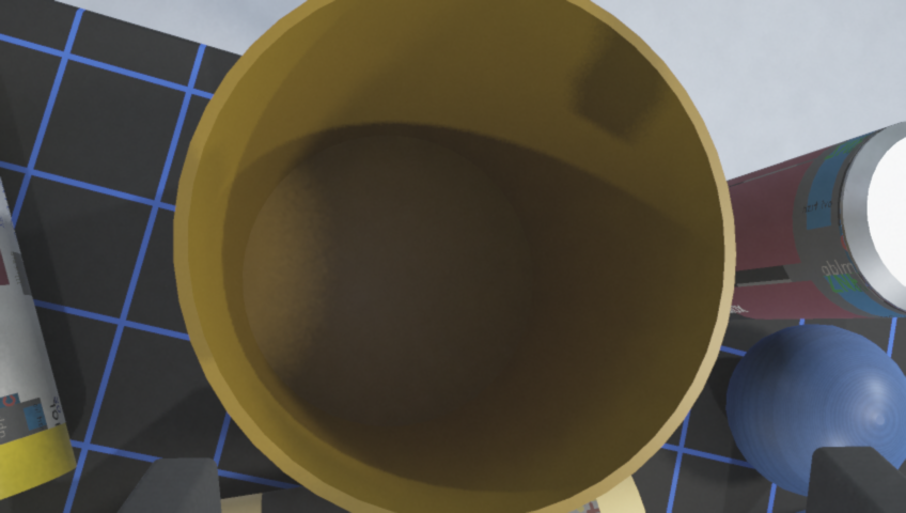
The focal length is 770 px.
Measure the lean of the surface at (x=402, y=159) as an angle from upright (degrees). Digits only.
90

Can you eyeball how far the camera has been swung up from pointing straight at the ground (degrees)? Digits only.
13

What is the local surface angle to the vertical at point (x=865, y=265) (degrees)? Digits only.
45

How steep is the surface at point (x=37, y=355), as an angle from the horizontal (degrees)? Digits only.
83

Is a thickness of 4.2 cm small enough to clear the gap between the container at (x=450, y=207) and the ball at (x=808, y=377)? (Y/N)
Y

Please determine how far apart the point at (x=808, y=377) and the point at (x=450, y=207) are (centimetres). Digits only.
14.6

